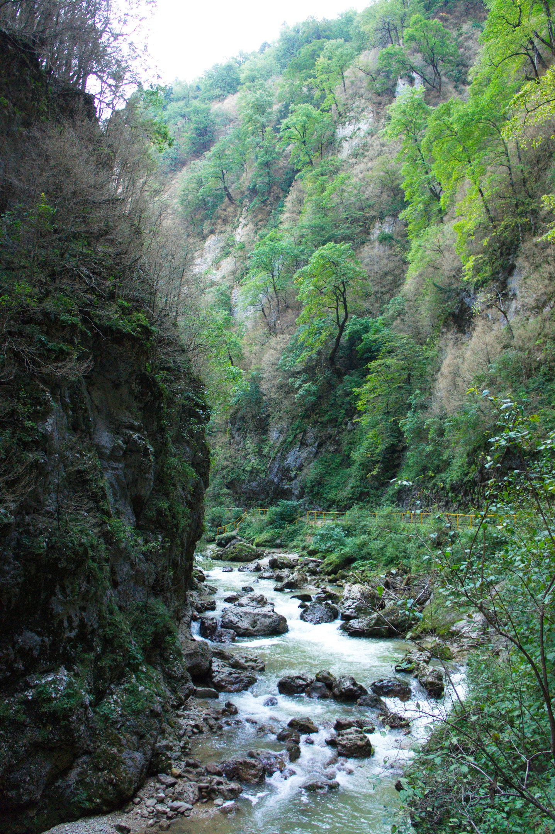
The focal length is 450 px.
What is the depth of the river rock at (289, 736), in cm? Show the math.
Edges: (276, 734), (300, 738)
Real span: about 35.5 cm
Apparent span = sqrt((300 - 276)^2 + (738 - 734)^2) = 24 px
Distance = focal length * real span / apparent span = 450 * 35.5 / 24 = 665.6 cm
